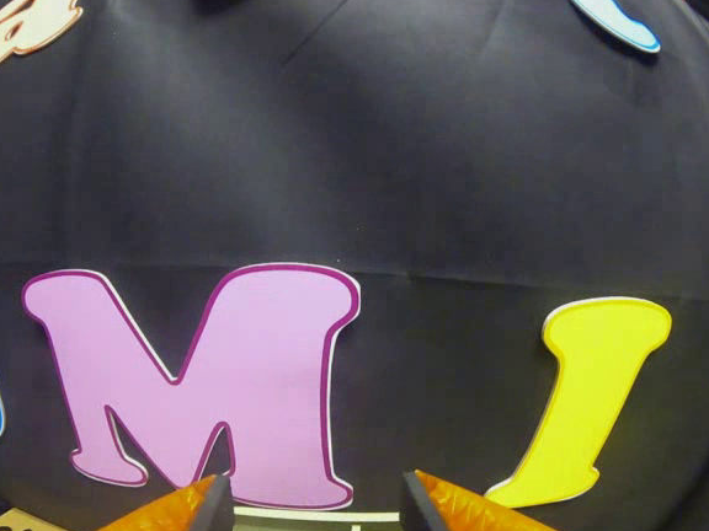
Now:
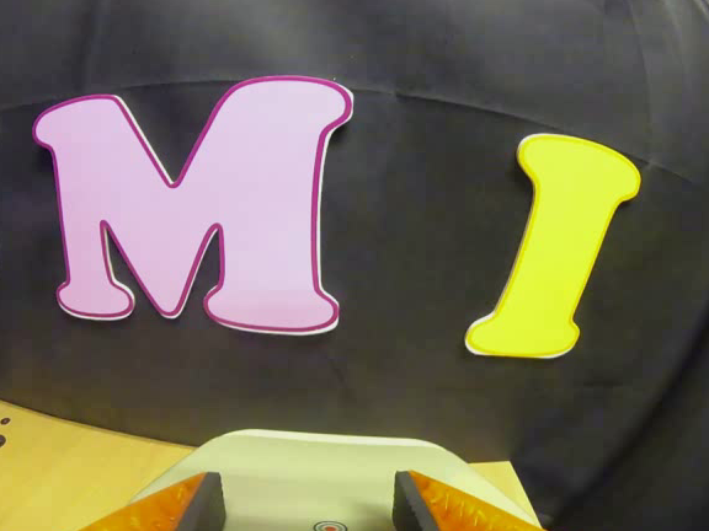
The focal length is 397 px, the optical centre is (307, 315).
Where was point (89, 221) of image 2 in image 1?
[93, 404]
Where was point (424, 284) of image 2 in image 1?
[440, 465]
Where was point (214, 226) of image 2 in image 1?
[221, 424]
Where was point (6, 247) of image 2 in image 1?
[15, 402]
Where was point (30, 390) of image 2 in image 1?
[51, 510]
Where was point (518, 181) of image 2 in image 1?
[543, 358]
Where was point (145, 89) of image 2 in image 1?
[130, 267]
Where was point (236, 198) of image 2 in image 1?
[241, 399]
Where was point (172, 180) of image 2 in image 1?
[173, 377]
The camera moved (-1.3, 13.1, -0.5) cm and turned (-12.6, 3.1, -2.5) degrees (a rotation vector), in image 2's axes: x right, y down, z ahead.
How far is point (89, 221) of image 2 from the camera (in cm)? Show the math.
Same point in image 1: (93, 404)
Lens distortion: too large to triangulate
Estimated depth ~ 38.3 cm
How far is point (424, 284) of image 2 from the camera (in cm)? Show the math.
Same point in image 1: (440, 465)
Lens distortion: too large to triangulate
Estimated depth ~ 40.1 cm
